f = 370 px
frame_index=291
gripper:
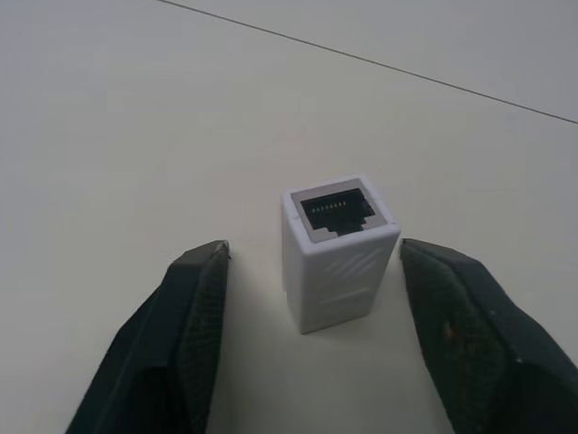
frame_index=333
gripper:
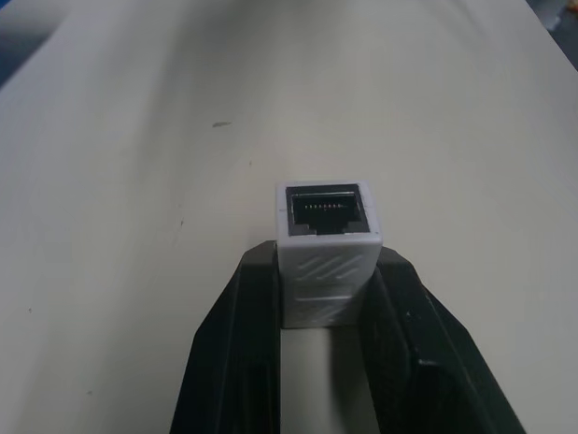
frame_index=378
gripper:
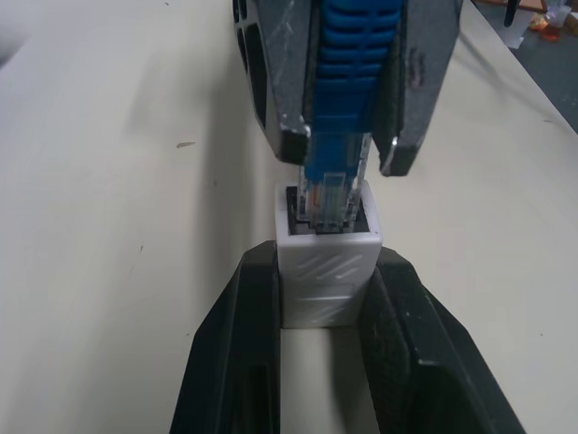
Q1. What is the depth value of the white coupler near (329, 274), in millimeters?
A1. 76

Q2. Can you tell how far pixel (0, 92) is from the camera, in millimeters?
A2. 155

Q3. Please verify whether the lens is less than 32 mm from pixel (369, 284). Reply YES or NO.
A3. NO

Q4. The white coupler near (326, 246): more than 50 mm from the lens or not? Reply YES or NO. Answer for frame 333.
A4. YES

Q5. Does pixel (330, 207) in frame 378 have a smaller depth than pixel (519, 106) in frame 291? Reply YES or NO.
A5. YES

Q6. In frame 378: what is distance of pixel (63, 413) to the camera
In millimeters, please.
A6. 80

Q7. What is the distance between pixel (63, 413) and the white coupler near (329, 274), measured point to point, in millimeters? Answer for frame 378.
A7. 67

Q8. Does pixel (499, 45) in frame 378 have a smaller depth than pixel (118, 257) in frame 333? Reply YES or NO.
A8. NO

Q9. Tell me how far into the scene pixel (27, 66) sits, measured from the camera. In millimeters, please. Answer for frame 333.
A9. 164

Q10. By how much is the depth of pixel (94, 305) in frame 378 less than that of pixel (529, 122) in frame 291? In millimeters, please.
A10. 50

